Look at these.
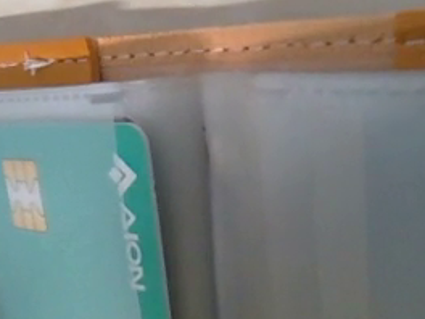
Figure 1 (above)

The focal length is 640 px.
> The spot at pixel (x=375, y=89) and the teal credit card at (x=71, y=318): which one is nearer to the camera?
The spot at pixel (x=375, y=89)
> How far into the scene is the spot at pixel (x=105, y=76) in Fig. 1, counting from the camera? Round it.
10 cm
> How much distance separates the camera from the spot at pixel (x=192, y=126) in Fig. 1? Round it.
8 cm
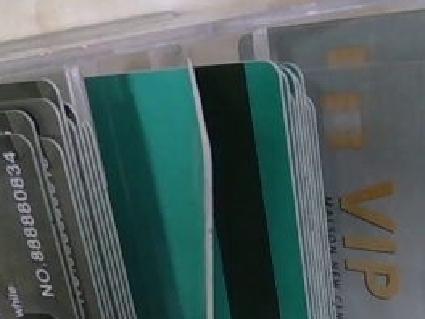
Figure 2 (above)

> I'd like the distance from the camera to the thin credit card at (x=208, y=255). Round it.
12 cm
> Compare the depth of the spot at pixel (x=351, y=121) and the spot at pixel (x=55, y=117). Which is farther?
The spot at pixel (x=351, y=121)
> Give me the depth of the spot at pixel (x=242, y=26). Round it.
18 cm
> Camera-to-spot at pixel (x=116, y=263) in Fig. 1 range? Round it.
8 cm
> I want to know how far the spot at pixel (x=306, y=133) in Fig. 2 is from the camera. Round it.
11 cm
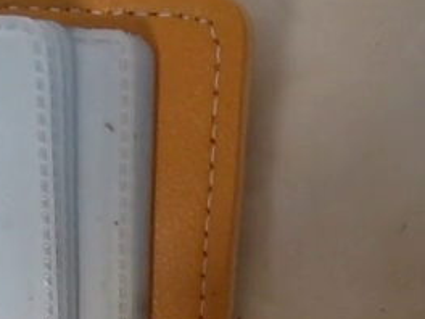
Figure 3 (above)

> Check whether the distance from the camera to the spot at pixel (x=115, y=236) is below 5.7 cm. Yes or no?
No
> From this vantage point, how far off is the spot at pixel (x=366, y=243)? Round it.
8 cm
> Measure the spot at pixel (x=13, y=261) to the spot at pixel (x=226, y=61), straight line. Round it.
4 cm
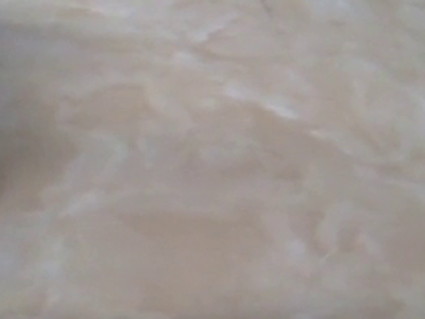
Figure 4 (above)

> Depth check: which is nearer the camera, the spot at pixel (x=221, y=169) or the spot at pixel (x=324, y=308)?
The spot at pixel (x=324, y=308)
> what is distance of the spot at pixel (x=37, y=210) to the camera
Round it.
23 cm
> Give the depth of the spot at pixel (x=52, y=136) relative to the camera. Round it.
25 cm
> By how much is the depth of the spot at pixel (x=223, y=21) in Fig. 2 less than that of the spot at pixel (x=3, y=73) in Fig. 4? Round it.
9 cm
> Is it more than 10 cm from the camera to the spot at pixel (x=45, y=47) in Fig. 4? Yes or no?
Yes
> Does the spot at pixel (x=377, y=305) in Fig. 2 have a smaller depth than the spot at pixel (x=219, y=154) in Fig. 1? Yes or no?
No
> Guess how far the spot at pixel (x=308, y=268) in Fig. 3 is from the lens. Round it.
8 cm
